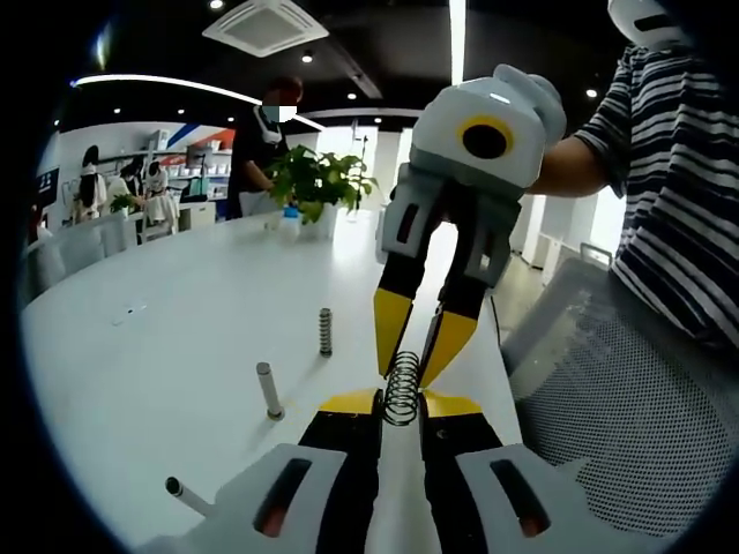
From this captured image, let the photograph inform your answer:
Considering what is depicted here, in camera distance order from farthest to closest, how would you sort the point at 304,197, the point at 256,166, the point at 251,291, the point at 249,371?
the point at 256,166
the point at 304,197
the point at 251,291
the point at 249,371

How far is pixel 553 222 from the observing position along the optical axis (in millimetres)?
3426

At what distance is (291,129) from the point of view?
13.883 ft

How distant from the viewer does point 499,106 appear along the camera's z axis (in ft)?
0.269

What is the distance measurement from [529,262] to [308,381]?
173.39 inches

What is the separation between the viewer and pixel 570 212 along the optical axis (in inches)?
124.43

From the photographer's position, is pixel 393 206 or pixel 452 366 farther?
pixel 452 366

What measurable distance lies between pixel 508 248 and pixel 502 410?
0.178 meters

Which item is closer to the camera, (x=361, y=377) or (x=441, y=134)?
(x=441, y=134)

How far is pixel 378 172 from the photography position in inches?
171.67

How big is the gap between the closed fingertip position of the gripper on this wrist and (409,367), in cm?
2.1

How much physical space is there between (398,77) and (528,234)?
3.496m

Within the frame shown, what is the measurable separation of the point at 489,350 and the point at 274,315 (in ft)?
1.032

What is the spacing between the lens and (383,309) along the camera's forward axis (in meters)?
0.127

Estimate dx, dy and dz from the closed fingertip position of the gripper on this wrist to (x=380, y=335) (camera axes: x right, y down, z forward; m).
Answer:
(-0.009, -0.032, 0.010)

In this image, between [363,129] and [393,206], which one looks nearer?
[393,206]

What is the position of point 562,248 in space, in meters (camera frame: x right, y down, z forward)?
(2.394, -0.499, 2.773)

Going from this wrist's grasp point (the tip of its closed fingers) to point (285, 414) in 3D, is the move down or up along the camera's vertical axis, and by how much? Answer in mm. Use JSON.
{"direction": "down", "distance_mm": 57}

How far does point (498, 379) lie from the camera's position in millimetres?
261

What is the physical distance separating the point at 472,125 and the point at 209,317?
1.260 feet

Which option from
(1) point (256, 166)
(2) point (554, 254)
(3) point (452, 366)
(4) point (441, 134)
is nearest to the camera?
(4) point (441, 134)

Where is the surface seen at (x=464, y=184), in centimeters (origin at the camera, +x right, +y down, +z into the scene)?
(4.7, -6.4, 14.1)

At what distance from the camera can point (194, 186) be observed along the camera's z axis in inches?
103.77

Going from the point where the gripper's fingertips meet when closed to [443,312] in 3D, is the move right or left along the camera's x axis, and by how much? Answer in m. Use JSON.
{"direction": "right", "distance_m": 0.025}

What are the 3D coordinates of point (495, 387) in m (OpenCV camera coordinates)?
(0.121, 0.119, 0.247)

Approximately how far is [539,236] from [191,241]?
4.321 meters

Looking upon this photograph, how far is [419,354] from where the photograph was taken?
0.962 feet
